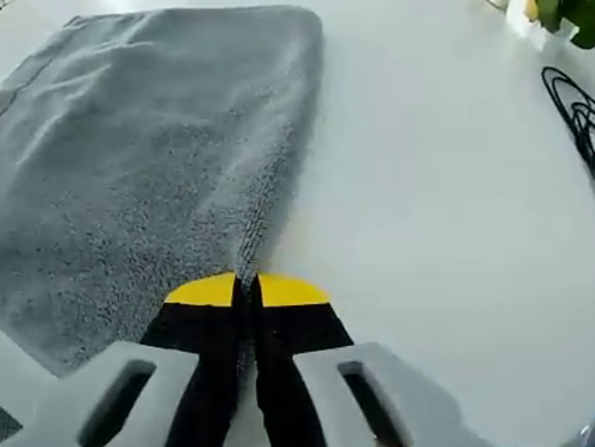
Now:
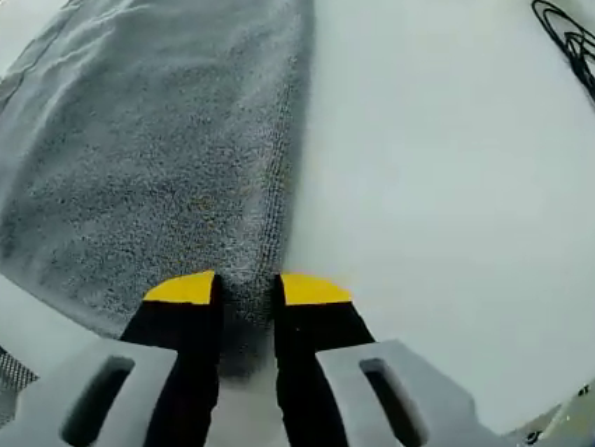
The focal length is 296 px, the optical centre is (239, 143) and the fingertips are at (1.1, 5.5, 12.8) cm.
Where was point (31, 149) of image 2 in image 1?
[14, 182]
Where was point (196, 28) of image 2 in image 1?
[198, 77]
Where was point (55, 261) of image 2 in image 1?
[29, 309]
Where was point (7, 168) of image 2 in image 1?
out of view
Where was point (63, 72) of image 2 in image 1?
[55, 101]
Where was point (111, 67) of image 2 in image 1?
[103, 108]
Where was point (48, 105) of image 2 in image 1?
[35, 137]
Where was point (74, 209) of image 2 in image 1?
[52, 260]
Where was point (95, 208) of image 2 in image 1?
[72, 264]
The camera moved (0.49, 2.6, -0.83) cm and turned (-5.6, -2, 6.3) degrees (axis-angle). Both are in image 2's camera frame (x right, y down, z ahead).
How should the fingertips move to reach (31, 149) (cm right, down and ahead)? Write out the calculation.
Same point in image 1: (14, 182)
Lens distortion: too large to triangulate
Depth by eye ≈ 19.0 cm
Right of the camera ≈ -16.2 cm
Down from the camera ≈ 0.4 cm
From the fingertips = (right, down, depth) - fingertips = (-16.2, 0.4, 19.0) - (1.1, 5.5, 12.8) = (-17.3, -5.1, 6.2) cm
Would the fingertips close on that exact spot? no
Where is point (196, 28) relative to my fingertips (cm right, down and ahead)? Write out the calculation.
Same point in image 1: (198, 77)
Lens distortion: too large to triangulate
Depth by eye ≈ 24.3 cm
Right of the camera ≈ -3.7 cm
Down from the camera ≈ -10.0 cm
From the fingertips = (right, down, depth) - fingertips = (-3.7, -10.0, 24.3) - (1.1, 5.5, 12.8) = (-4.8, -15.5, 11.5) cm
Would the fingertips close on that exact spot? no
